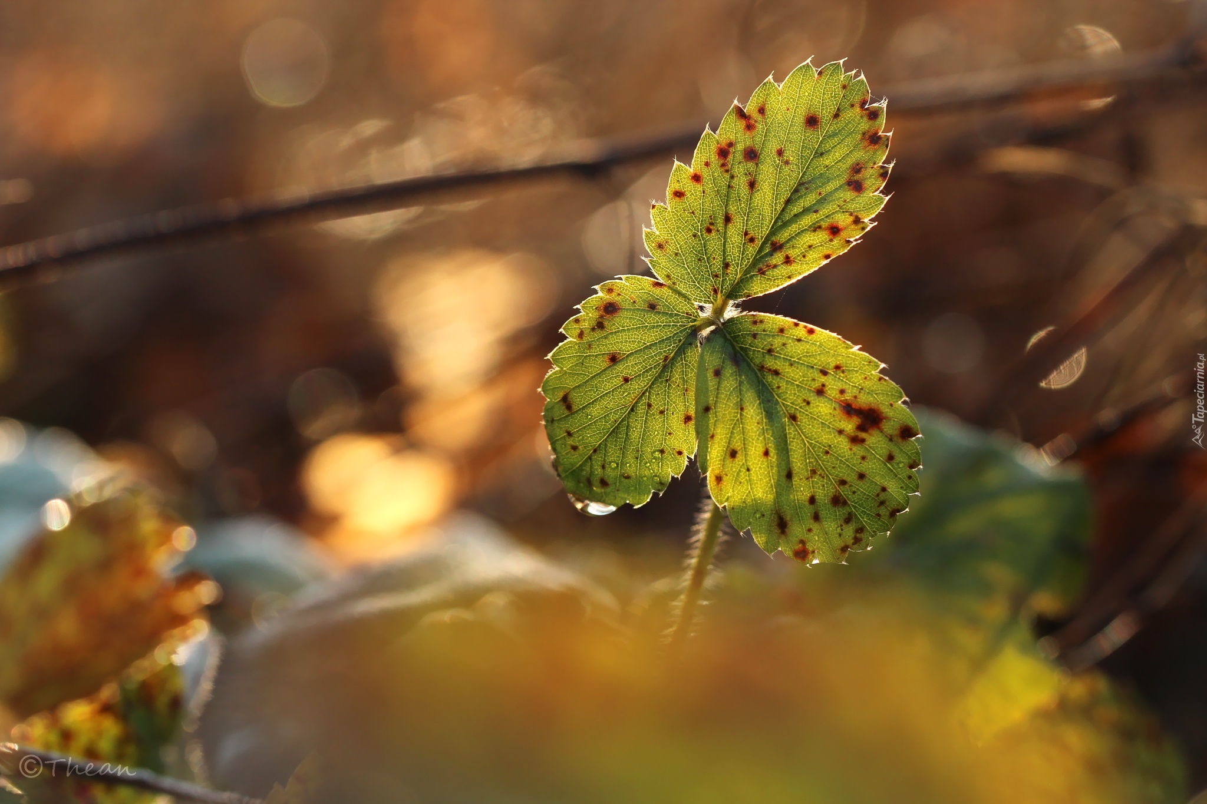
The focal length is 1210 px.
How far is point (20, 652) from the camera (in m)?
0.175
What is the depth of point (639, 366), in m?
0.127
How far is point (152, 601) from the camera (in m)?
0.177
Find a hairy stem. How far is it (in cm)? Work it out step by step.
Location: (696, 571)
Endpoints: (672, 657), (708, 490)
Size in the image = √((708 − 672)² + (657 − 490)²) = 171 px
Physical size ≈ 1.9 cm
Distance = focal length × physical size / size in the image = 1210 × 1.9 / 171 = 13.4 cm
